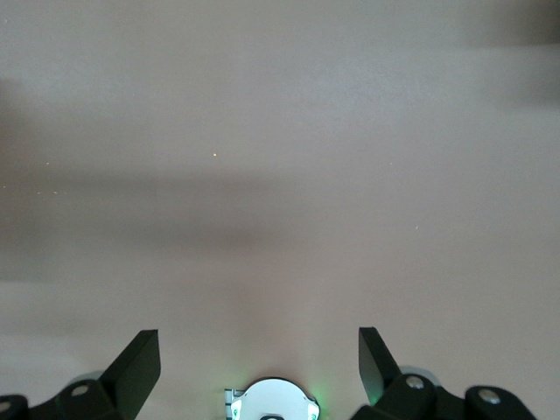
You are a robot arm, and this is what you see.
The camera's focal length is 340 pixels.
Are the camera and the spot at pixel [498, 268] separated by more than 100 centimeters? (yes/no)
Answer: No
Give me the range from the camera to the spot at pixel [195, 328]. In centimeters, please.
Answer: 69.2 centimeters
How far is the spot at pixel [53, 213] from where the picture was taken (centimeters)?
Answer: 64.4 centimeters
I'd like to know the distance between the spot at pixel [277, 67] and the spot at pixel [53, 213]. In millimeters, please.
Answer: 501 millimeters
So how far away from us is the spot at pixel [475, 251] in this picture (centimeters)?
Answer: 62.6 centimeters
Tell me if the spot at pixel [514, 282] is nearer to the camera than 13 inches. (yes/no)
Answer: No
